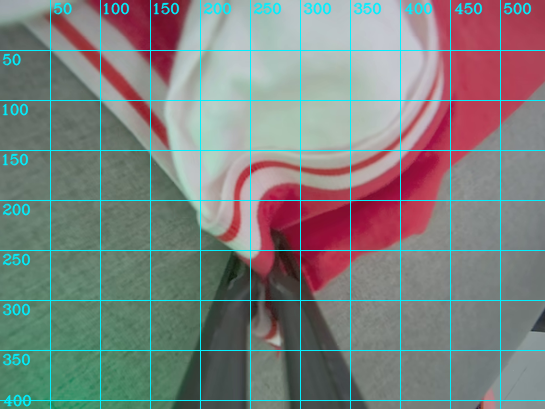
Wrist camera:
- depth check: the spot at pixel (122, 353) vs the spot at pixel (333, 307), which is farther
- the spot at pixel (333, 307)
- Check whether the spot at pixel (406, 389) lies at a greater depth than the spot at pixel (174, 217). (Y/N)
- Y
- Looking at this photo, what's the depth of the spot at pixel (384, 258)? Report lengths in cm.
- 12.3 centimetres
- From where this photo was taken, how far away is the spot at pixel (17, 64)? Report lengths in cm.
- 7.5 centimetres
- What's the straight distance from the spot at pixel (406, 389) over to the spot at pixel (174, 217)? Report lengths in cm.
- 14.2 centimetres
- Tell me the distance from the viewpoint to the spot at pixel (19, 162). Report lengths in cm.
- 7.7 centimetres
